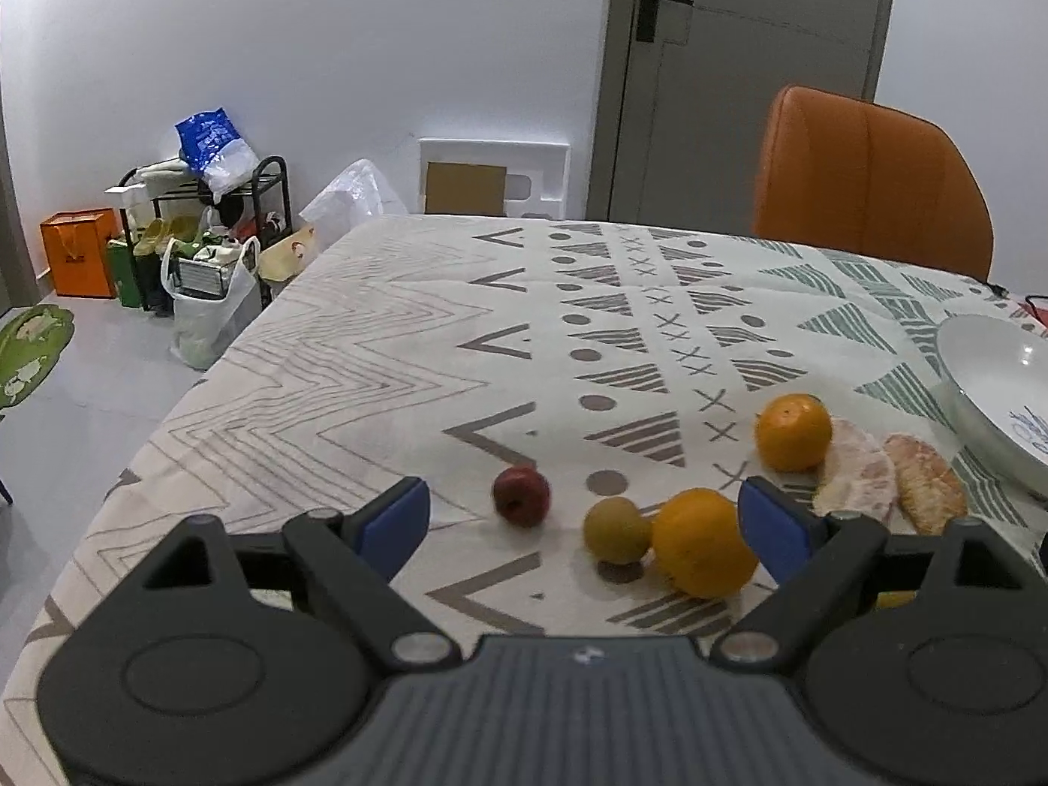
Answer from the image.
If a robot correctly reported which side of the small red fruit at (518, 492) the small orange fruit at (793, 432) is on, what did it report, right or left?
right

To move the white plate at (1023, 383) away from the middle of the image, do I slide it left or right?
right

